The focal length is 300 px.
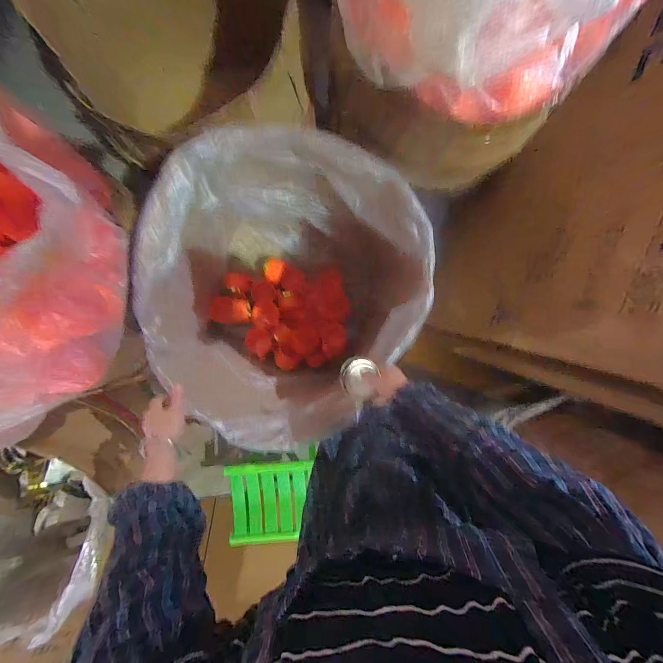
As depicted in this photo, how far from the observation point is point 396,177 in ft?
2.03

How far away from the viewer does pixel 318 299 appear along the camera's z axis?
1.13 m

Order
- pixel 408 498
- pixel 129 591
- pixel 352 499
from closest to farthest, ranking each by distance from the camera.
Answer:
pixel 129 591 → pixel 408 498 → pixel 352 499

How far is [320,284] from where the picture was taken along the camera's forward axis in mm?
1128

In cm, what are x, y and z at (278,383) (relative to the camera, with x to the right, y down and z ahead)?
(-17.2, 16.8, 98.1)

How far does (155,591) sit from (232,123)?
817mm

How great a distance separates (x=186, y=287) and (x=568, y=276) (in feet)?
3.56

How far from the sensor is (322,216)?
0.90 m

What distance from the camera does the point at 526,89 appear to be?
61.2cm

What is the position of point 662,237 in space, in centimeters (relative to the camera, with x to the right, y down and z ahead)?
(75.2, -21.3, 68.5)

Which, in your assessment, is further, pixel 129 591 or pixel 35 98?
pixel 35 98

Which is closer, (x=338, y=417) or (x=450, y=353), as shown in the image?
(x=338, y=417)

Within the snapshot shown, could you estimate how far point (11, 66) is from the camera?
883 millimetres

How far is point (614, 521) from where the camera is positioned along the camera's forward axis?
25.1 cm

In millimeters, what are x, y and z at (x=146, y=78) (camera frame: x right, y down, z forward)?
(-638, -875, 1043)

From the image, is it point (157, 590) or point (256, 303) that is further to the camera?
point (256, 303)

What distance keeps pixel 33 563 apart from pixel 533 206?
1.90m

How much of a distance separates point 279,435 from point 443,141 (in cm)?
84.9

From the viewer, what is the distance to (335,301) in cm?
111.9

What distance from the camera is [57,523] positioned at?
0.93m

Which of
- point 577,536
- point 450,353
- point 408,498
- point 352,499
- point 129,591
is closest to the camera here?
point 577,536

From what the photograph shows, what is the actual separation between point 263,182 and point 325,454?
0.70 metres

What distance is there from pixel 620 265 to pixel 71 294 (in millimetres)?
1166
